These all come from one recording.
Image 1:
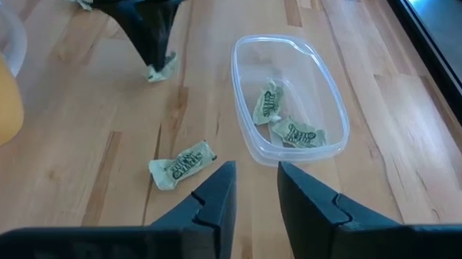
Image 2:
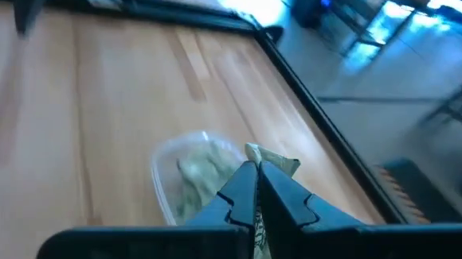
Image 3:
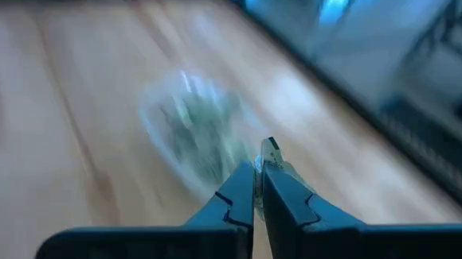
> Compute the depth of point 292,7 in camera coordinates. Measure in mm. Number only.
2793
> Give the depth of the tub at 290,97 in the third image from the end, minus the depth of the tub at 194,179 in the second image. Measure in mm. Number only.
50
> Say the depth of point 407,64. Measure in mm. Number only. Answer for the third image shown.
2318
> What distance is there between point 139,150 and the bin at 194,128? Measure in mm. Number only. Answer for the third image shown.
62
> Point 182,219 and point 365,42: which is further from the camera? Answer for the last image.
point 365,42
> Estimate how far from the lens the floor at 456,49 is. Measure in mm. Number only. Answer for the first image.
2019
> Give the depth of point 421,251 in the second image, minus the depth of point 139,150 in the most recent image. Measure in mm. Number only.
-238
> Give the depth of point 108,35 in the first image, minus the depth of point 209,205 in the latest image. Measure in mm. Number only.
247
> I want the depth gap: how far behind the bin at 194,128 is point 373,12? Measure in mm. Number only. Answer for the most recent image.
2498
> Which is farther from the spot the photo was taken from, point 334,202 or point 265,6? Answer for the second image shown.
point 265,6
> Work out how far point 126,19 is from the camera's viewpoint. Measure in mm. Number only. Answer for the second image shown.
460
